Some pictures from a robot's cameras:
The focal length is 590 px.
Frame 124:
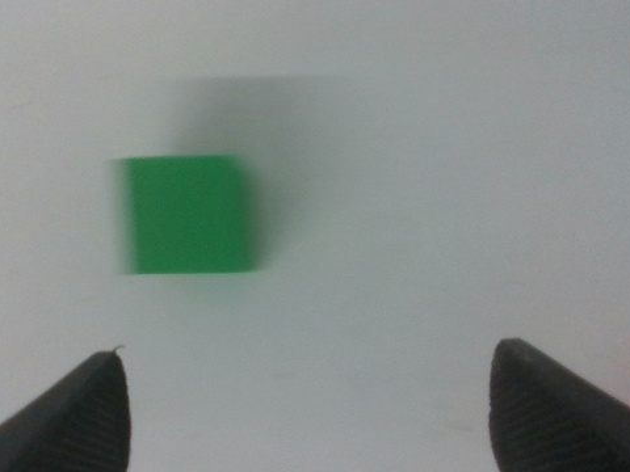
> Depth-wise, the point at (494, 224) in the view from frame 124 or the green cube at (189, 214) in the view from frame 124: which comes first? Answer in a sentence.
The green cube at (189, 214) in the view from frame 124 is nearer the lens.
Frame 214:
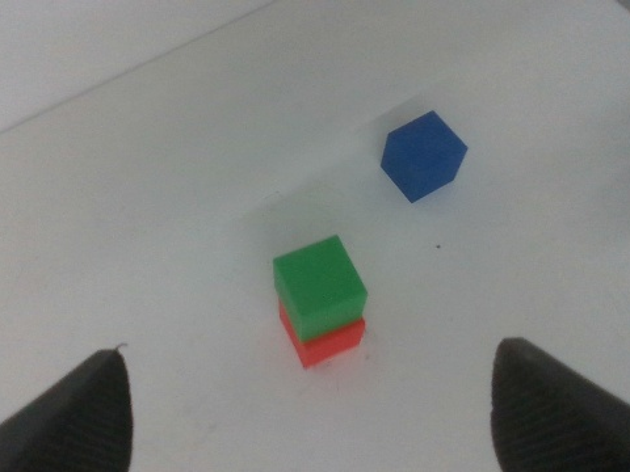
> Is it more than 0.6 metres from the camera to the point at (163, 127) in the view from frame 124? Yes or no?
no
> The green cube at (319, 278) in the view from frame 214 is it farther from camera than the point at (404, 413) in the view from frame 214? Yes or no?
no
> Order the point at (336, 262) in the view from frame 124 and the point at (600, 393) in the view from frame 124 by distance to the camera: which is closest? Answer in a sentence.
The nearer one is the point at (600, 393) in the view from frame 124.
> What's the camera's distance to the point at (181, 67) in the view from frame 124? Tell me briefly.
Close to 0.294 metres.
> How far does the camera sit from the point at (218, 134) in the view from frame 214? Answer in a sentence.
It's roughly 0.589 metres from the lens.
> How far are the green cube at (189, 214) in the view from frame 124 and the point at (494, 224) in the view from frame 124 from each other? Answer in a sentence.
It comes to 0.140 metres.
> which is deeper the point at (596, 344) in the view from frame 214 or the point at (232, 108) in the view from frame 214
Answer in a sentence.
The point at (232, 108) in the view from frame 214 is deeper.
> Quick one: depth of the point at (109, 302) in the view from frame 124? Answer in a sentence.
The camera is 0.296 metres from the point at (109, 302) in the view from frame 124.
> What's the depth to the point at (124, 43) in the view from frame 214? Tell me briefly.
0.599 metres, roughly.
